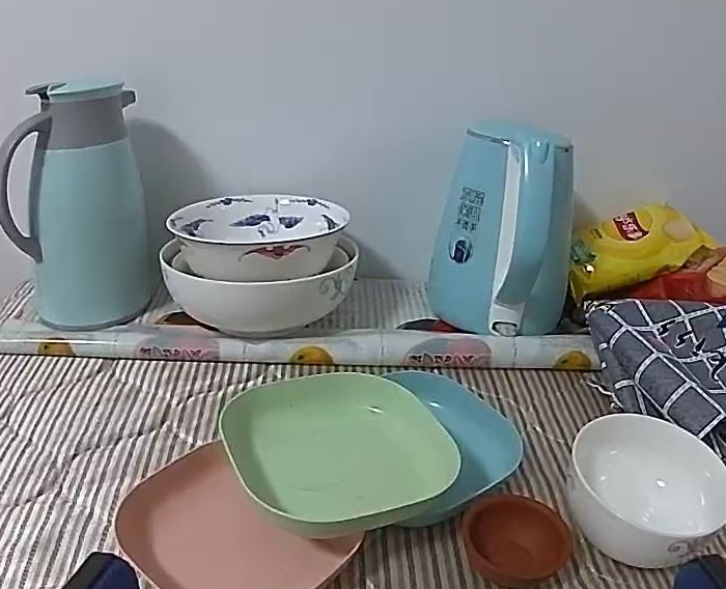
How far are the small brown bowl seen at (518, 539) and the blue electric kettle seen at (507, 228) from each other? Measure in centimeters. Answer: About 29.0 centimeters.
Identify whichever of the blue electric kettle seen at (507, 228) and the small brown bowl seen at (518, 539) lies farther from the camera. Answer: I'd go with the blue electric kettle.
Kindly provide the distance between the rolled printed sheet seen at (295, 347) and the green plate seen at (338, 451). Measure in centimeters. Answer: My estimate is 16.3 centimeters.
dist the pink plate seen at (222, 557) to the pale blue thermos jug seen at (87, 207)? Measure in centimeters. Answer: About 36.0 centimeters, straight-line.
distance camera the pale blue thermos jug seen at (87, 207)
Measure in centimeters. Answer: 56.5 centimeters or so.
